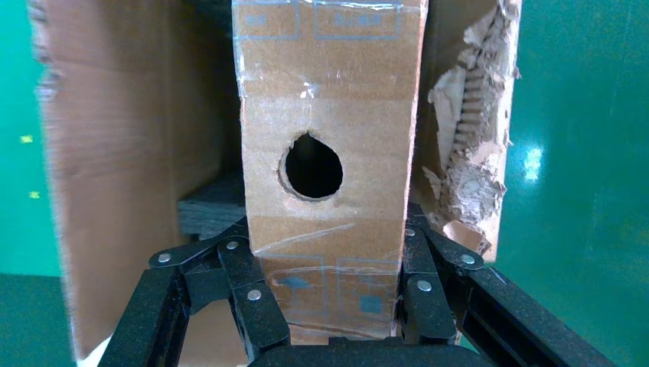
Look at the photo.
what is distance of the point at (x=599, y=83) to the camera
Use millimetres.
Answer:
373 mm from the camera.
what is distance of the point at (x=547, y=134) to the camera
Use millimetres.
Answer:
391 mm from the camera.
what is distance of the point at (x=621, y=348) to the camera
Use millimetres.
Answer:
465 mm from the camera.
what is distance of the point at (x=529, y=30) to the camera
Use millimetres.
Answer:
362 mm from the camera.
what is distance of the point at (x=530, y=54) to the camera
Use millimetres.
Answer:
369 mm from the camera.
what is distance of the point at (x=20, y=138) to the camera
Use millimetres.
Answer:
426 mm from the camera.
